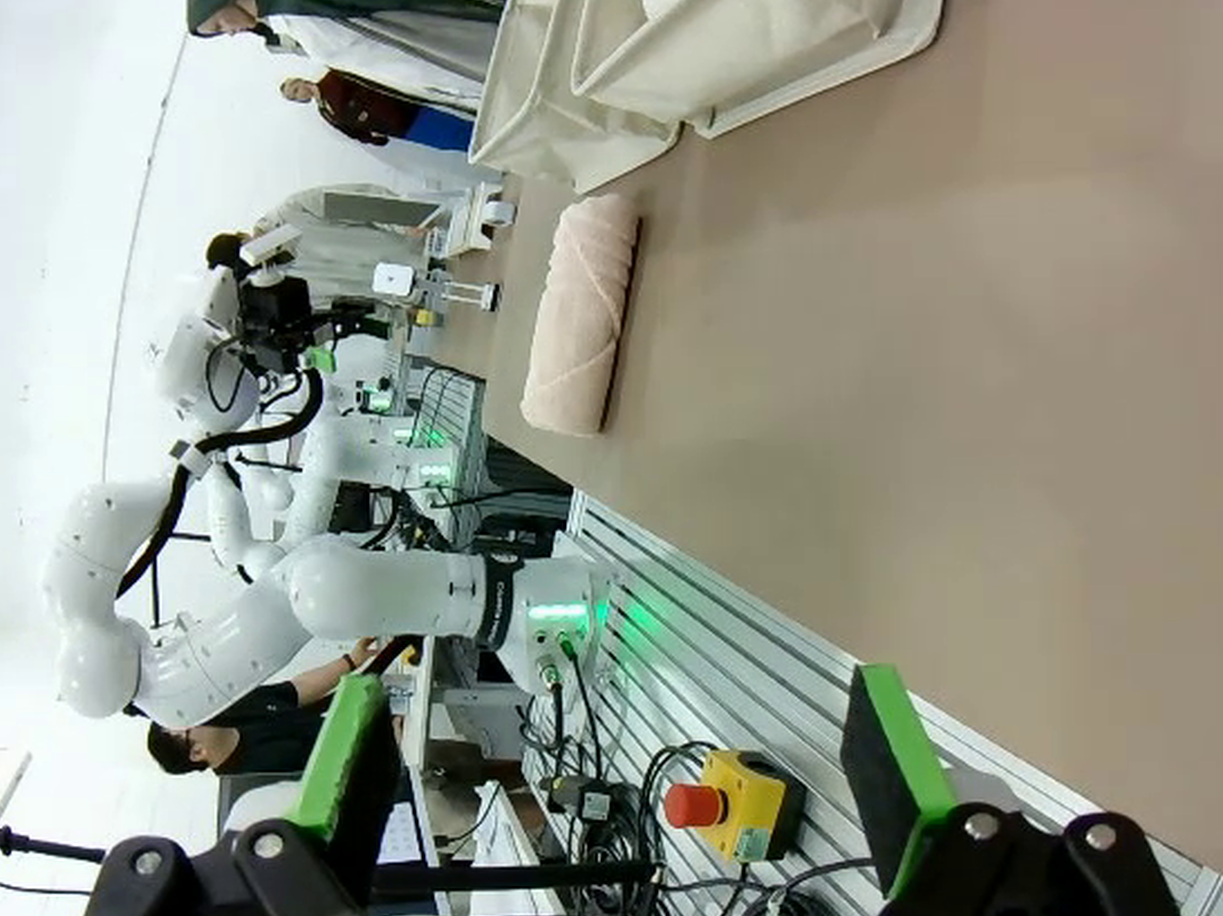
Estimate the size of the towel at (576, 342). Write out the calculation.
Physical span ≈ 21.3 cm
Endpoints: (559, 433), (604, 195)
Apparent span = √((604 − 559)² + (433 − 195)²) = 242 px
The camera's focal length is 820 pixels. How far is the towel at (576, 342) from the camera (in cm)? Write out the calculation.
Distance from the camera = focal length × physical span ÷ apparent span = 820 × 21.3 ÷ 242 = 72.2 cm
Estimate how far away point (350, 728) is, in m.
0.120
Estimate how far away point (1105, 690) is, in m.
0.257
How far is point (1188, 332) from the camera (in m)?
0.238
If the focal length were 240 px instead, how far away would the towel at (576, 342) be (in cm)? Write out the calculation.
Distance from the camera = focal length × physical span ÷ apparent span = 240 × 21.3 ÷ 242 = 21.1 cm
